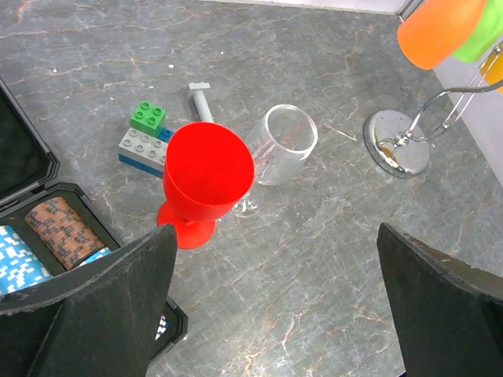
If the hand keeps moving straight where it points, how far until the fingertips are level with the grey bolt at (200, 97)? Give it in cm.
34.4 cm more.
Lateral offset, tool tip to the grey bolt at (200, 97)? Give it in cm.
About 11.9 cm left, I think.
